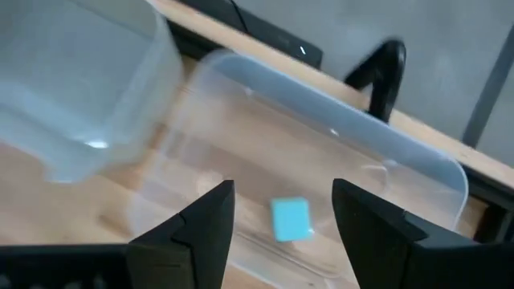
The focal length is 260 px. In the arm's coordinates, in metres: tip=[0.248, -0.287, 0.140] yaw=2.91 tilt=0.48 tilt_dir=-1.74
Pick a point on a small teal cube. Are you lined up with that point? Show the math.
Small teal cube: pixel (290, 208)
Where the gripper would land: (277, 181)
Error right in the image ≈ 0.010 m
Error up in the image ≈ -0.021 m
Image right, in the arm's axes = (cos(yaw), sin(yaw)) = (cos(2.91), sin(2.91)) = (-0.973, 0.230)
Image up, in the arm's axes = (-sin(yaw), cos(yaw)) = (-0.230, -0.973)
Move = error right × image right + error up × image up = 0.010 × (-0.973, 0.230) + (-0.021) × (-0.230, -0.973) = (-0.005, 0.023) m
Target = tip + move = (0.248, -0.287) + (-0.005, 0.023) = (0.243, -0.264) m
Length of the move = √((-0.005)² + 0.023²) = 0.024 m
Lined up (within 0.02 m)? 0.024 ≥ 0.02, so no
